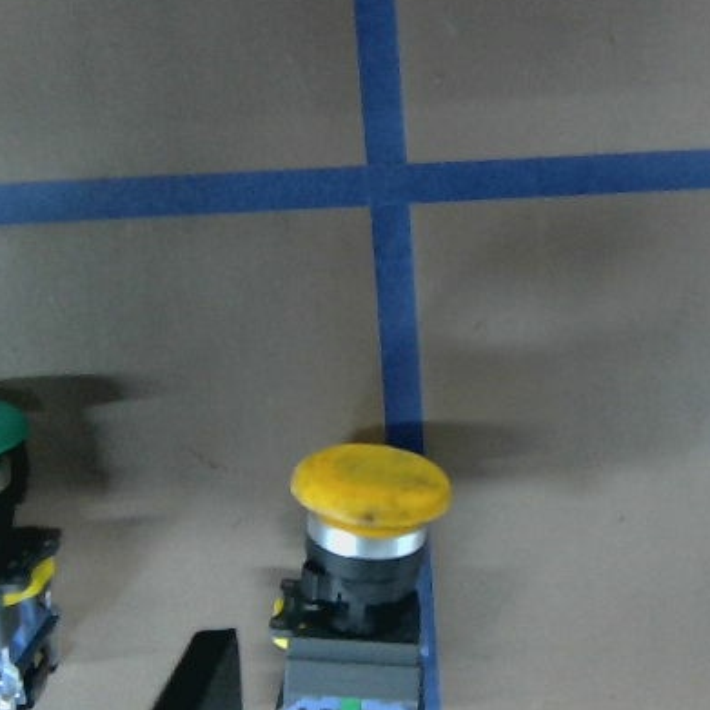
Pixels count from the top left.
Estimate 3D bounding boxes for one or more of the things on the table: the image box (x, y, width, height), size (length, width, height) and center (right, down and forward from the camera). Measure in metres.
1. yellow push button: [291, 443, 159, 96], [0.036, 0.015, 0.035], [0.004, 0.030, 0.208] m

